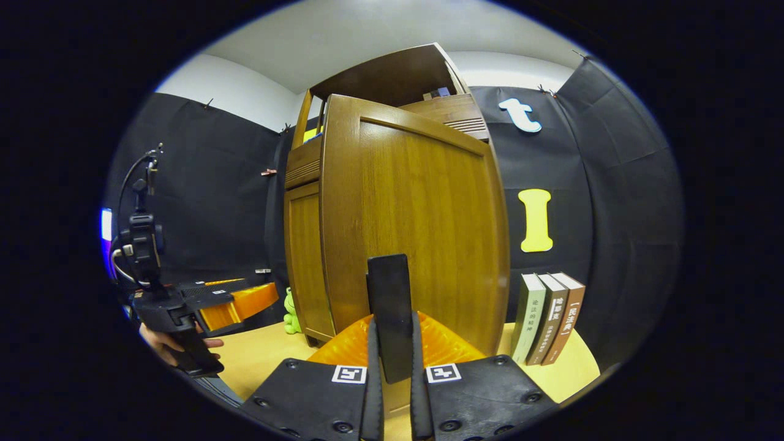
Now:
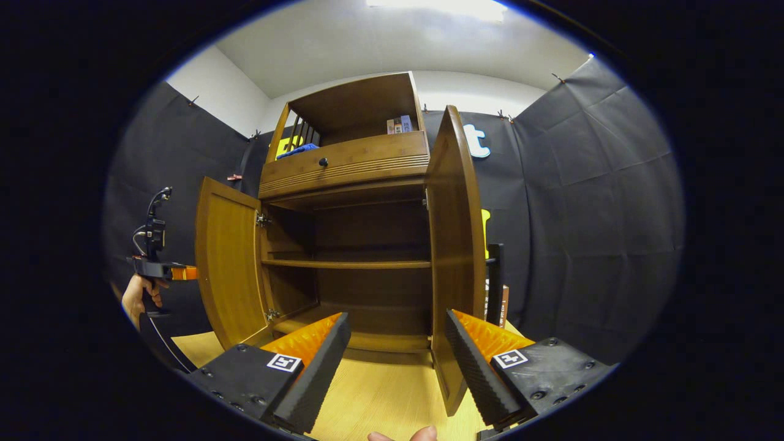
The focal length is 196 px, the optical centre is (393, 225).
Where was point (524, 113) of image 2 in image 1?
[565, 87]
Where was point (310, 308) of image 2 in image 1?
hidden
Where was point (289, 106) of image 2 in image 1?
[311, 92]
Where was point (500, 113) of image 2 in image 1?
[540, 87]
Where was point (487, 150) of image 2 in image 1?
[538, 125]
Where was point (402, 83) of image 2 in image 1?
[430, 54]
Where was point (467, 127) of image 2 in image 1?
[510, 102]
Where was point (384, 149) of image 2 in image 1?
[426, 117]
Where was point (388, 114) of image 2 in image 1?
[423, 87]
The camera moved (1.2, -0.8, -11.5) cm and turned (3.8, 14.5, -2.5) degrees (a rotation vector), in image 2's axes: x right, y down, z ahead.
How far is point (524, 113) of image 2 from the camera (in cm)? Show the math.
Same point in image 1: (565, 87)
Lens distortion: too large to triangulate
Depth by eye ≈ 89.1 cm
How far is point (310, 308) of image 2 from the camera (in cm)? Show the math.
Same point in image 1: hidden, so can't triangulate
Depth by eye ≈ 79.0 cm
